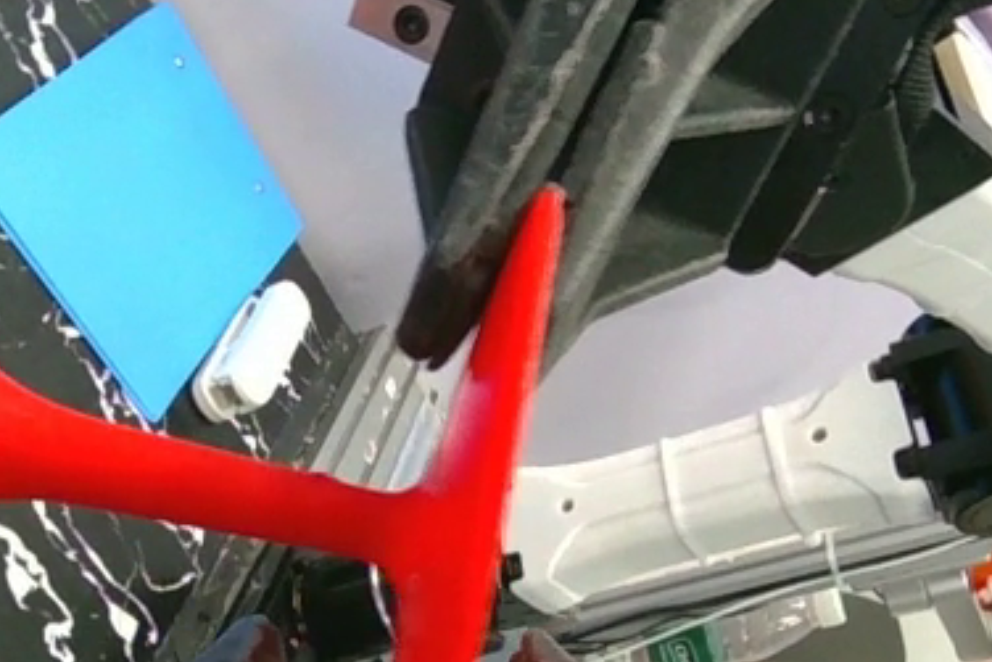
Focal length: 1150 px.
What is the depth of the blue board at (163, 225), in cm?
60.2
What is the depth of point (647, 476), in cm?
54.4
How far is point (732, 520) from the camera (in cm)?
52.7
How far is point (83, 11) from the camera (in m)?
0.638
